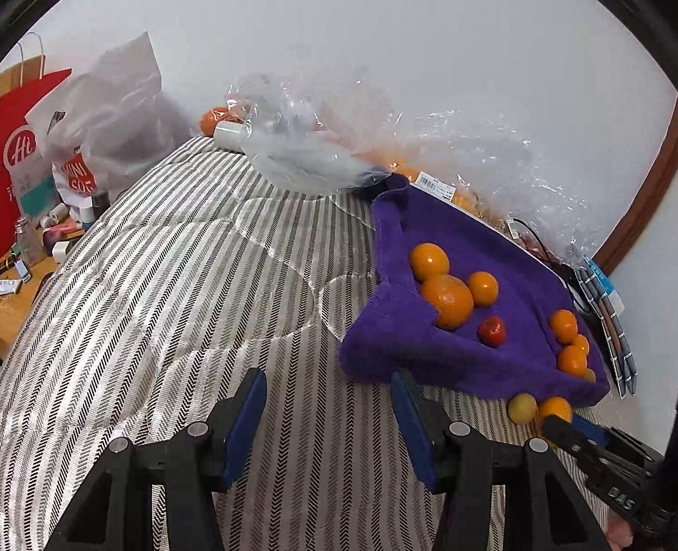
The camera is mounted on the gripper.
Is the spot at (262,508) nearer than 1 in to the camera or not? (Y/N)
N
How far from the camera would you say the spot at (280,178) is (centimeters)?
16.8
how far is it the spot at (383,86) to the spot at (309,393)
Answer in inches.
16.9
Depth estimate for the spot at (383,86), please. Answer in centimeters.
36.2
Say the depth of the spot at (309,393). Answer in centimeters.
12.9
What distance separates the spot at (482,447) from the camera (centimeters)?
6.0
